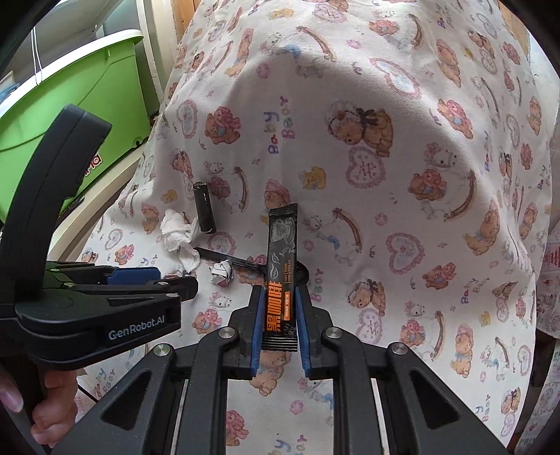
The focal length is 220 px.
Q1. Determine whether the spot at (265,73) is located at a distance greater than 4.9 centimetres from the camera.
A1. yes

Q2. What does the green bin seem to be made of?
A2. plastic

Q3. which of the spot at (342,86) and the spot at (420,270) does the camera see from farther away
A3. the spot at (420,270)

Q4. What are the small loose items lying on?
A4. a patterned cloth

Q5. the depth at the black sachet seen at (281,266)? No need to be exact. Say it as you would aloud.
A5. twelve centimetres

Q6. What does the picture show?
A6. A black gripper reaches over a white cloth printed with teddy bears and hearts, where a few small black and white items lie, with a hand at the left and a green bin behind.

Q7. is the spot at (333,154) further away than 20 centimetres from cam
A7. no

